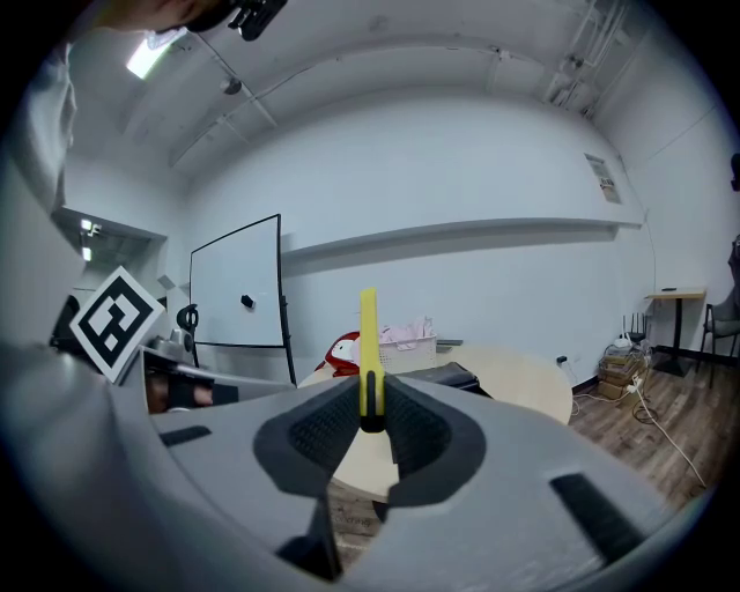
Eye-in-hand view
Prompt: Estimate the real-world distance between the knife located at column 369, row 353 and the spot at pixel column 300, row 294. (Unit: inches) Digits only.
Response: 52.6

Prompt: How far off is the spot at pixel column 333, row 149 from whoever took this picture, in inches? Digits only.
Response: 46.9

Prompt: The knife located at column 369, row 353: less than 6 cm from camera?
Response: No.

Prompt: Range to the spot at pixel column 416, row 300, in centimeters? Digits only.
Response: 115.7

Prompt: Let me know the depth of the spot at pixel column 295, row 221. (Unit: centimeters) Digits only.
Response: 121.5

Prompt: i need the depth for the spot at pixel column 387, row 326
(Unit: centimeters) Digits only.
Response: 95.2

